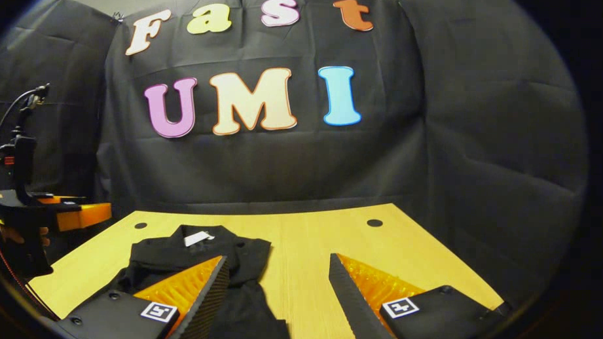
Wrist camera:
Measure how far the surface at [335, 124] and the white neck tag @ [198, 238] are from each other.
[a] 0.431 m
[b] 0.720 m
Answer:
b
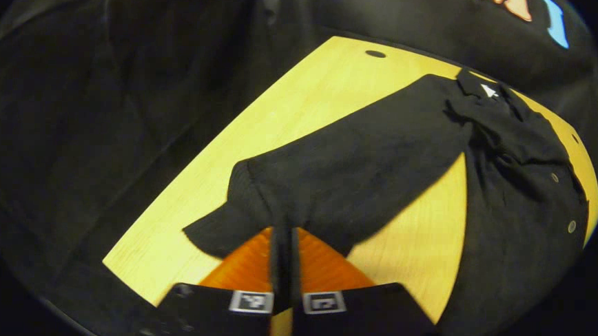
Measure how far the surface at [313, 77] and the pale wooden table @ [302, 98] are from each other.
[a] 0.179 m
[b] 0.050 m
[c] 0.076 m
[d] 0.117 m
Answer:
c
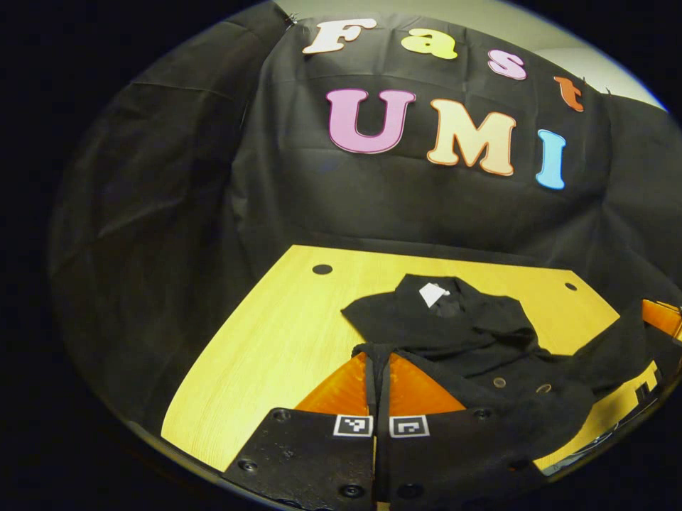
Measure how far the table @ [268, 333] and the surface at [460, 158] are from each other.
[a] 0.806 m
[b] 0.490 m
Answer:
a
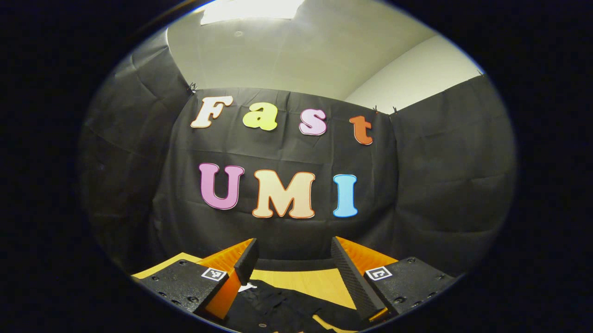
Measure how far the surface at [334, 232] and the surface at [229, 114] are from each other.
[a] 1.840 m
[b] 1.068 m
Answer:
b
